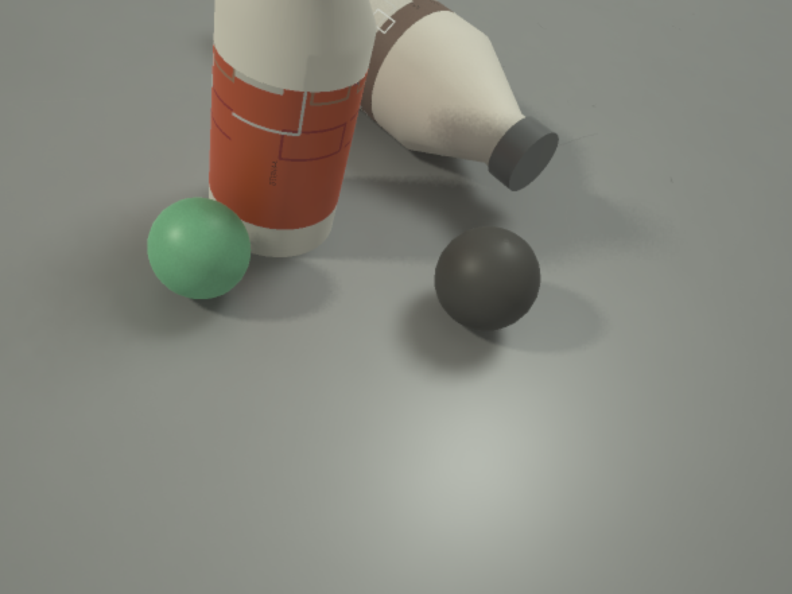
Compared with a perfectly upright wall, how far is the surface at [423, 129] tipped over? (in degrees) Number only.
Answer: 12
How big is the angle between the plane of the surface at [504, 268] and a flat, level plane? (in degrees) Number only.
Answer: 34
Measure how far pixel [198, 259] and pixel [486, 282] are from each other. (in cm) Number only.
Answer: 10.0
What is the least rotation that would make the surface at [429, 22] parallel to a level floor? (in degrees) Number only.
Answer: 17
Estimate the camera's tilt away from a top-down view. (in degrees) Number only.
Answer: 45
